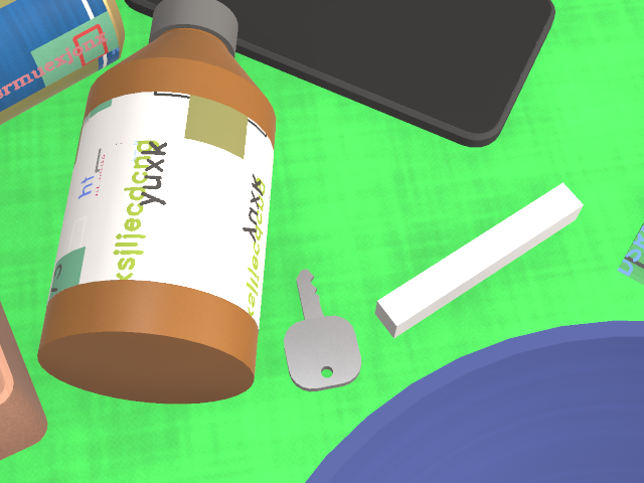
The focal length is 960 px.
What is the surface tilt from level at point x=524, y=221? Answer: Roughly 0 degrees
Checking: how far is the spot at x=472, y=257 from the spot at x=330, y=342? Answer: Roughly 0.056 m
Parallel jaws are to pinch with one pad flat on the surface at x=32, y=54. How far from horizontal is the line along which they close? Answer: Roughly 18 degrees
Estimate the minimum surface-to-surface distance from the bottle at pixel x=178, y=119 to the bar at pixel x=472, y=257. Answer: Roughly 0.039 m
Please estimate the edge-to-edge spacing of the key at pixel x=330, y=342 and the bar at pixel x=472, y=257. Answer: Roughly 0.010 m
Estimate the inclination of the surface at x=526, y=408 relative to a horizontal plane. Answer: Roughly 53 degrees
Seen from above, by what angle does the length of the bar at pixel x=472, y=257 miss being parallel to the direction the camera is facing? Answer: Roughly 53 degrees
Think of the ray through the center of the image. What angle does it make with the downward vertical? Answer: Roughly 27 degrees
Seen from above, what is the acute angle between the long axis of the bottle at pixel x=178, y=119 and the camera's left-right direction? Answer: Roughly 87 degrees
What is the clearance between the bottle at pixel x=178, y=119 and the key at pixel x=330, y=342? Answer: Roughly 0.016 m
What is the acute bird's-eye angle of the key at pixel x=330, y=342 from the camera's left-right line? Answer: Roughly 78 degrees
